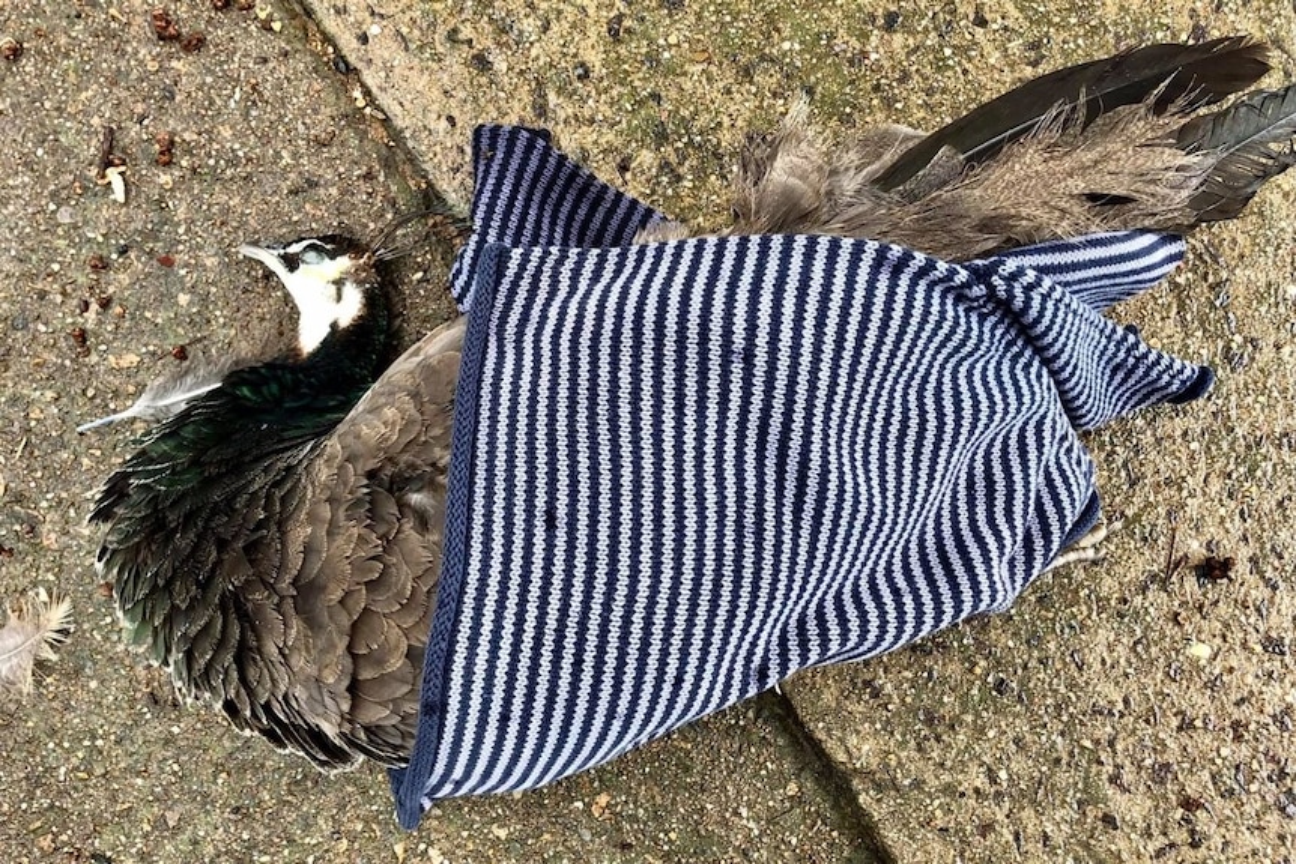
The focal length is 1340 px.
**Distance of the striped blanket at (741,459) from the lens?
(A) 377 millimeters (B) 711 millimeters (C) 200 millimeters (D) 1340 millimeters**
B

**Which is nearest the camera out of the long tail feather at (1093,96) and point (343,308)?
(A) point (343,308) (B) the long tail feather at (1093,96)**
B

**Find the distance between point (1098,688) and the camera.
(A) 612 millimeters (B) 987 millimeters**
B

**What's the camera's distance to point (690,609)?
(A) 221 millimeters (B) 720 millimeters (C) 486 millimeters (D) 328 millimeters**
B

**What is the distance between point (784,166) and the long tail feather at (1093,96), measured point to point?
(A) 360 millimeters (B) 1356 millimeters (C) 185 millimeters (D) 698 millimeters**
C

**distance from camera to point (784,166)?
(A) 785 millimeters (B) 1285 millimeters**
A

